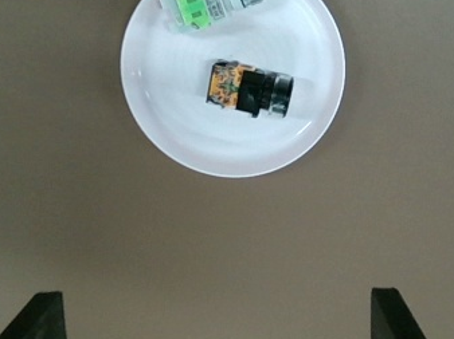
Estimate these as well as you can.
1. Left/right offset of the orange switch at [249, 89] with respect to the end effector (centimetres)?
Roughly 1.1 cm to the right for the orange switch at [249, 89].
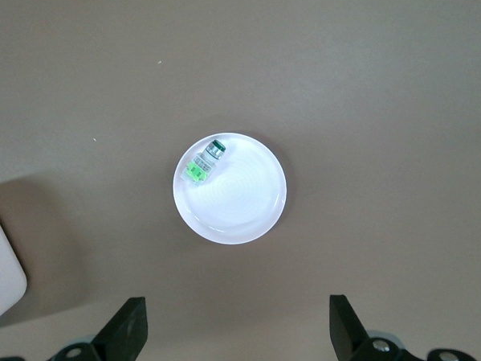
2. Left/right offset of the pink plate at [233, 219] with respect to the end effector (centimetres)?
Roughly 2.9 cm to the left for the pink plate at [233, 219].
